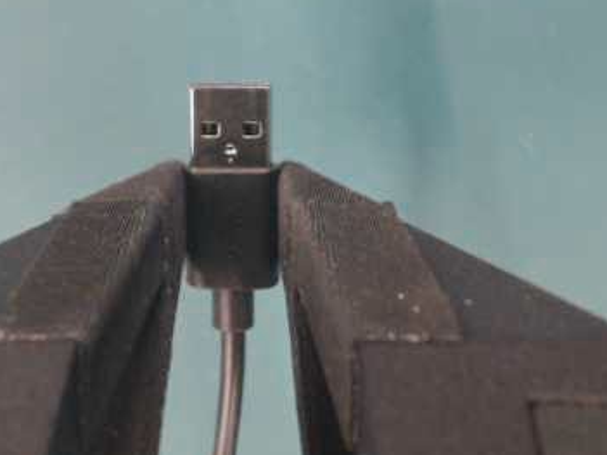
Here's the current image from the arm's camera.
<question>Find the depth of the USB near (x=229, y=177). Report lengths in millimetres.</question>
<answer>157</answer>
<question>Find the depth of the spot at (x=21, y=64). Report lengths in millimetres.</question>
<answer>204</answer>
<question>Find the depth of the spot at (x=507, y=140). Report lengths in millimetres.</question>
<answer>205</answer>
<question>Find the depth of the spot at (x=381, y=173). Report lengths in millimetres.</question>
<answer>208</answer>
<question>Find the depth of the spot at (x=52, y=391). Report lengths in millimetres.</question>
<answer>75</answer>
